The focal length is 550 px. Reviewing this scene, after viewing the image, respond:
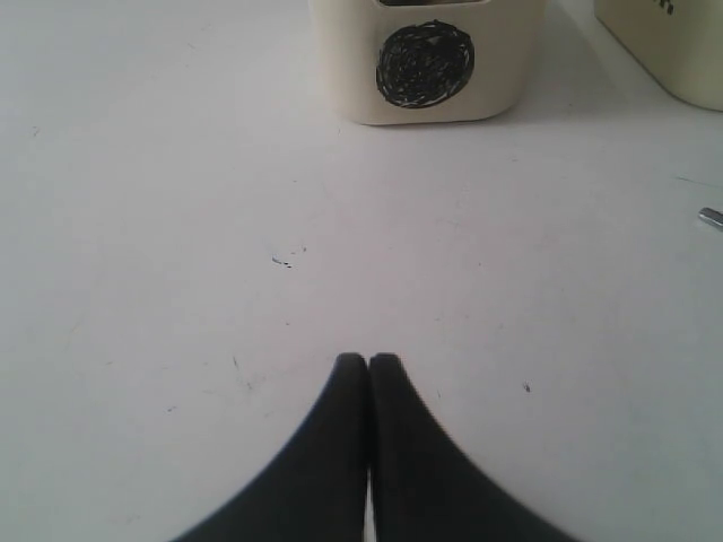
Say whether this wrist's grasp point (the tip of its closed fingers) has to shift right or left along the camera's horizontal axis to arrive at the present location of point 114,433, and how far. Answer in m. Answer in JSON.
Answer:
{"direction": "left", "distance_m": 0.110}

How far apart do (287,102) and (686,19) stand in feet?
0.984

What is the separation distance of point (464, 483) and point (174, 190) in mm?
346

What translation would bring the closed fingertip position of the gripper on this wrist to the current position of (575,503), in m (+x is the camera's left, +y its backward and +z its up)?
(-0.082, -0.099, -0.068)

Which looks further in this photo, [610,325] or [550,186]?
[550,186]

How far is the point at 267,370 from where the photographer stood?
0.880ft

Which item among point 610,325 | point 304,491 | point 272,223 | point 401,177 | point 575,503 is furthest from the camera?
point 401,177

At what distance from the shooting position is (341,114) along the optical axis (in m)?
0.433

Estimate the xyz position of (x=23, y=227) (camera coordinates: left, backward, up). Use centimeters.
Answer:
(21.3, -35.6, 1.2)

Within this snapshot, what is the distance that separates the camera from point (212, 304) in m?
0.302

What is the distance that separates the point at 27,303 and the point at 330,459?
29.1 centimetres

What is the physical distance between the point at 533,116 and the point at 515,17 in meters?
0.088

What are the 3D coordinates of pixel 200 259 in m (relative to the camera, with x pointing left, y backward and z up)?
(0.094, -0.328, -0.008)

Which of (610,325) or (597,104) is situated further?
(597,104)

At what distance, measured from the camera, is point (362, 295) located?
30.3cm

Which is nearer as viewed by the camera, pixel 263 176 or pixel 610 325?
pixel 610 325

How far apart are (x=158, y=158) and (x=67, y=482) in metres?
0.241

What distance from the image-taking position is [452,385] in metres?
0.259

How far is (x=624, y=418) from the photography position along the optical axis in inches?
9.61

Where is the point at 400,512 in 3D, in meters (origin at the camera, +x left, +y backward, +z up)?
(-0.005, -0.065, -0.031)

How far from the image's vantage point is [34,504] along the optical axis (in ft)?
0.742

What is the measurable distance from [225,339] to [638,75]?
39.9 cm

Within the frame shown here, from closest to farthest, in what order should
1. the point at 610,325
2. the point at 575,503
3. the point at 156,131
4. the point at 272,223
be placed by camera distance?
the point at 575,503 → the point at 610,325 → the point at 272,223 → the point at 156,131

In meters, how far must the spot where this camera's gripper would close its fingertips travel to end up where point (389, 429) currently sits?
0.034

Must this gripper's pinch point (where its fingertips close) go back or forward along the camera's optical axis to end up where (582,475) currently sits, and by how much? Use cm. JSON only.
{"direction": "forward", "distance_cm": 10.6}

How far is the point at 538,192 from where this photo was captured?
0.363 metres

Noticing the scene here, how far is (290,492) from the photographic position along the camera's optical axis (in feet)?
0.225
